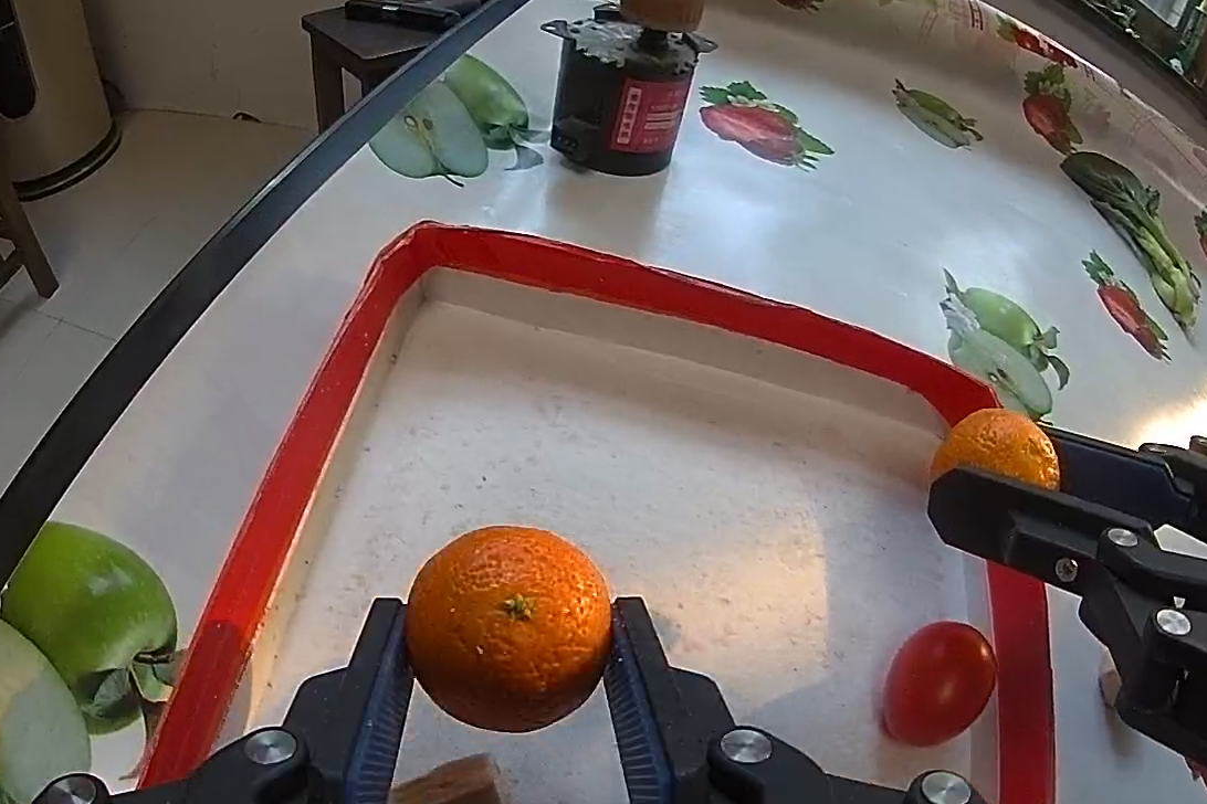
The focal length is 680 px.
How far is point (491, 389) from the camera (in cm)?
20.1
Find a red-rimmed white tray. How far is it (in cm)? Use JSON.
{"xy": [733, 447], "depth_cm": 19.6}
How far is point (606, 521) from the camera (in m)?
0.179
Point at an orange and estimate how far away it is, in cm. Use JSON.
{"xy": [512, 612], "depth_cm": 10.4}
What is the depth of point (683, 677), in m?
0.095
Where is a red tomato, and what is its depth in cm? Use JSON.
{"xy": [941, 676], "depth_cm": 13.3}
